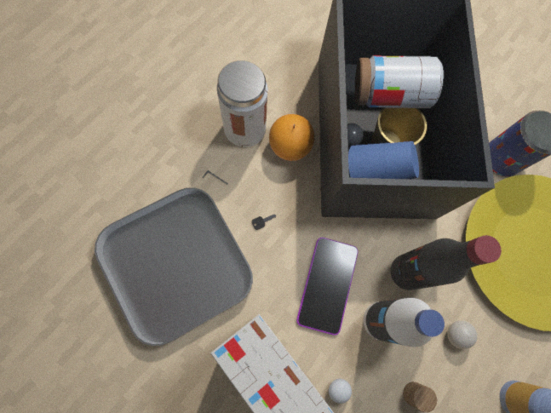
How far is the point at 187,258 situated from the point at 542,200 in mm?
616

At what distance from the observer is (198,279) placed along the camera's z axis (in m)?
0.610

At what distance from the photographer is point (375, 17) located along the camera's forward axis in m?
0.613

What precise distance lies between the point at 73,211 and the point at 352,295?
463mm

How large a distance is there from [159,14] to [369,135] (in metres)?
0.443

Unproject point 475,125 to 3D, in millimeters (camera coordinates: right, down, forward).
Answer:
(276, -111, 530)

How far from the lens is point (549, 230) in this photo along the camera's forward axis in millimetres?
656

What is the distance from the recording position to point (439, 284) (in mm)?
511

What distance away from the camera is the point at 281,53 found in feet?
2.396

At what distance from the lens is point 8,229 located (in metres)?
0.622

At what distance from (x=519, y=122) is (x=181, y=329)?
61.5 centimetres

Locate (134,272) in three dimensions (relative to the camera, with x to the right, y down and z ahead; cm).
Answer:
(-21.6, 10.3, 60.9)

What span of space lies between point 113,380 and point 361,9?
0.661 meters

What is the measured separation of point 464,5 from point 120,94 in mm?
567

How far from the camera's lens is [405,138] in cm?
66.8

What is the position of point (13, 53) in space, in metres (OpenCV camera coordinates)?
(-0.449, -0.262, 0.704)

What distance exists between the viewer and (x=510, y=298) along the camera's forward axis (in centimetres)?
61.4

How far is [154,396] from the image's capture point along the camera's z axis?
1.857 feet
